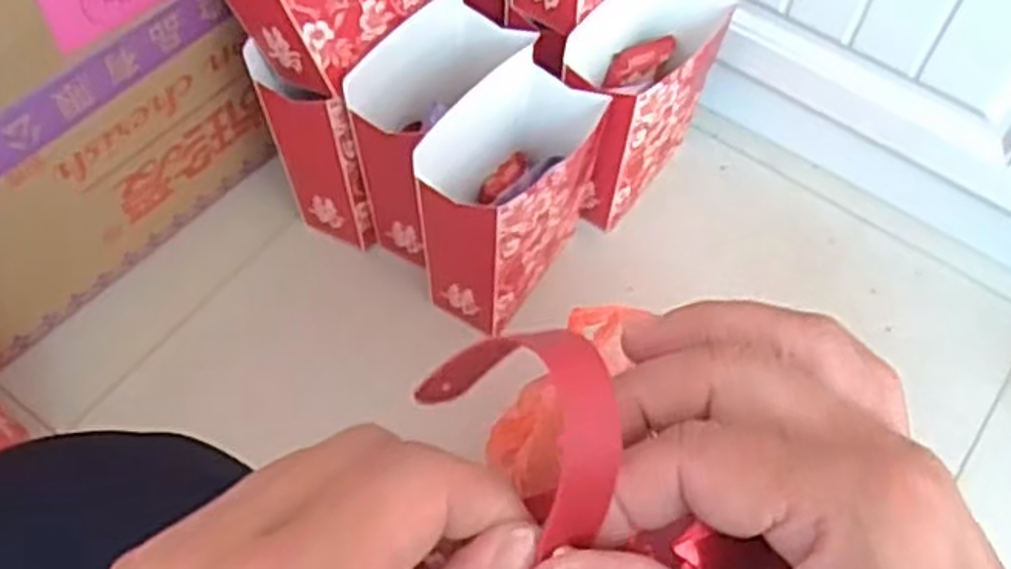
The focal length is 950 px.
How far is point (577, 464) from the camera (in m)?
0.20
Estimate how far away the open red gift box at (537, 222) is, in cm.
77.4
